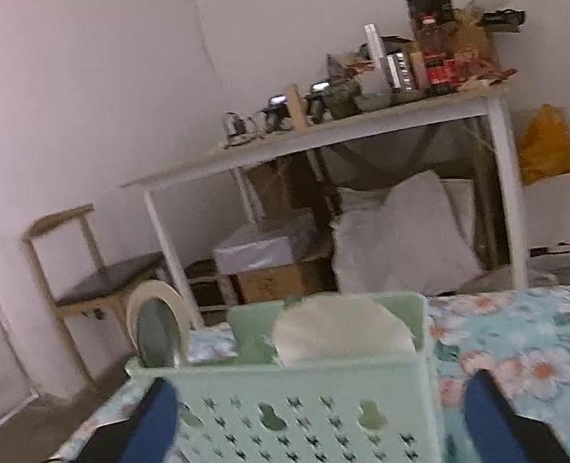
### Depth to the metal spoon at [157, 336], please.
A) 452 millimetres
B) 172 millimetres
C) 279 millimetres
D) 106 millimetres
C

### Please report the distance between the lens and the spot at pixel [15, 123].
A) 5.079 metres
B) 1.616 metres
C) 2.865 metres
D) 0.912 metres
B

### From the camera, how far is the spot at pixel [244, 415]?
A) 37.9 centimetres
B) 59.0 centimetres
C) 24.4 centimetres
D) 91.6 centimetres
C

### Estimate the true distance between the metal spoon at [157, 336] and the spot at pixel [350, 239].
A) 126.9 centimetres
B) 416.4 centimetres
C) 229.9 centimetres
A

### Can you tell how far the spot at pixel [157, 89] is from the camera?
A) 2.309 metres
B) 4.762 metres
A

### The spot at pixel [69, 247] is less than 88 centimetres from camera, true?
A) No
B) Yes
A

